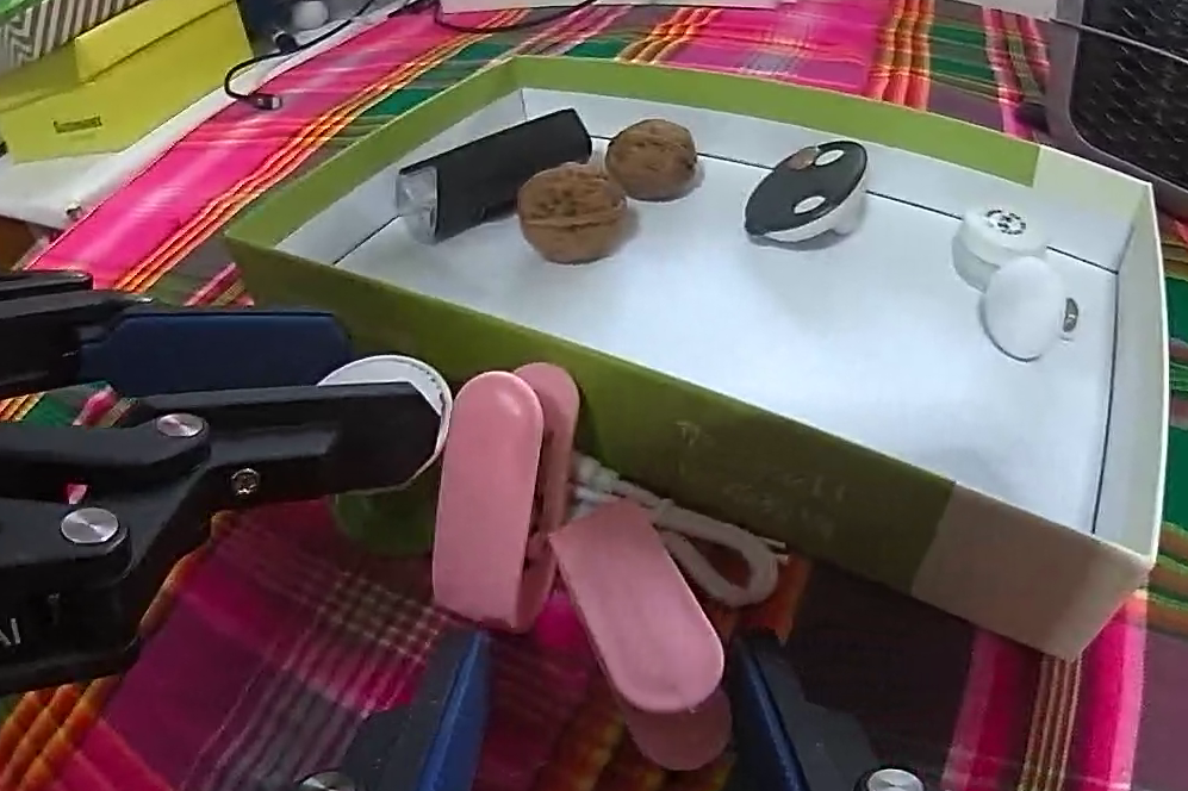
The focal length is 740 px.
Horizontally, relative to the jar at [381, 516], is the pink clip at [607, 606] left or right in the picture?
right
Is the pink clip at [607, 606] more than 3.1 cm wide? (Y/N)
N
